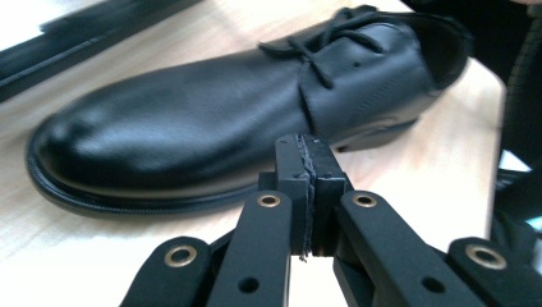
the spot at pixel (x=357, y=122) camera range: 6.6 in
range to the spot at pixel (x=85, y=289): 5.2 in
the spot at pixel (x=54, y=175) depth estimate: 5.0 in
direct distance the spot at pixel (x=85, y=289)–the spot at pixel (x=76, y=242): 0.9 in
